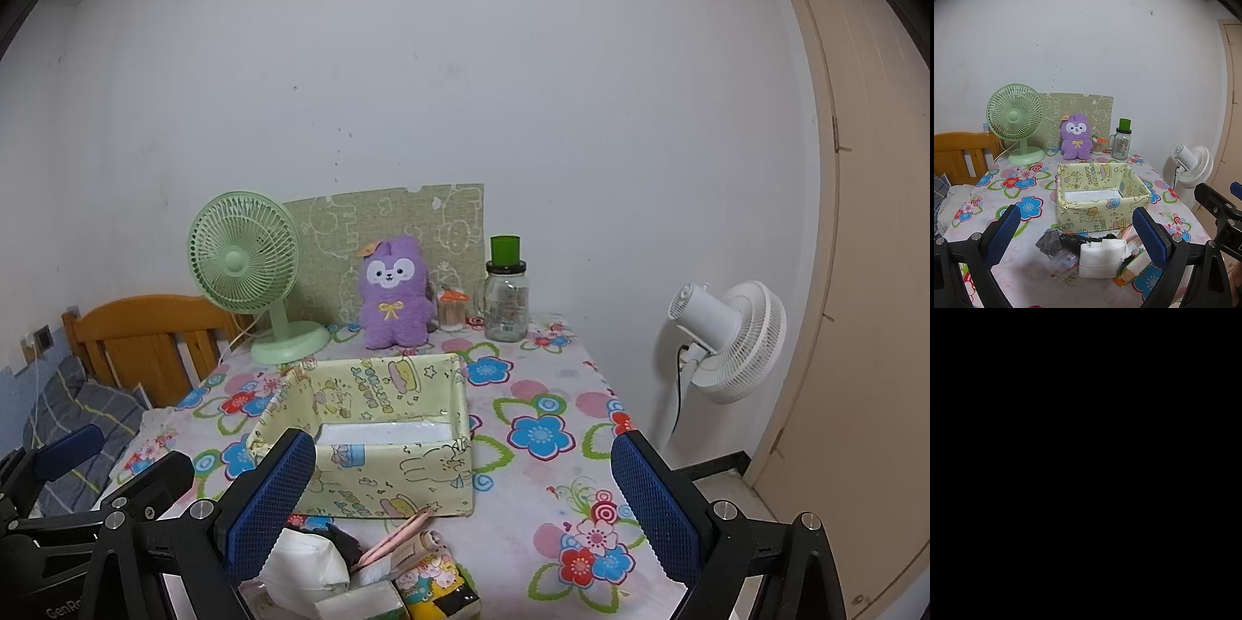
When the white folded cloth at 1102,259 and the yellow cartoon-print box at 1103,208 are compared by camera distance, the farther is the yellow cartoon-print box.
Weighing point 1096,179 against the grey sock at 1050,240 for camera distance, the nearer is the grey sock at 1050,240.
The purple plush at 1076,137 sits 61.9 cm from the camera.
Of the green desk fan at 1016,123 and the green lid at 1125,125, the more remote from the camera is the green lid.
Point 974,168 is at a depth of 66.8 cm.
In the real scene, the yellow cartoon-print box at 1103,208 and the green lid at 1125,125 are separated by 44.8 cm, point to point.
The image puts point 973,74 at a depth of 49.7 cm.
